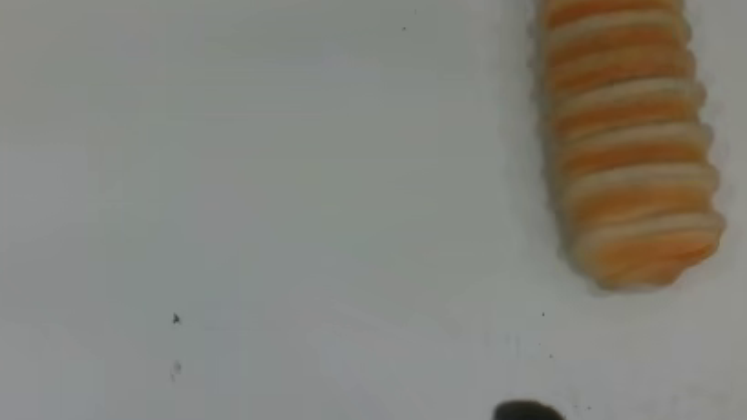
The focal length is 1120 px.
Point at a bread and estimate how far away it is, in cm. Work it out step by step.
Position in the image: (627, 112)
Edges: (544, 125), (701, 105)
Apparent size = √((701 - 544)² + (125 - 105)²) = 158 px
Real size ≈ 6.3 cm
Distance = focal length × real size / apparent size = 1120 × 6.3 / 158 = 44.7 cm
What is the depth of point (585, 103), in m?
0.46
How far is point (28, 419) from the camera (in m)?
0.47
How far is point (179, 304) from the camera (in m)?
0.48
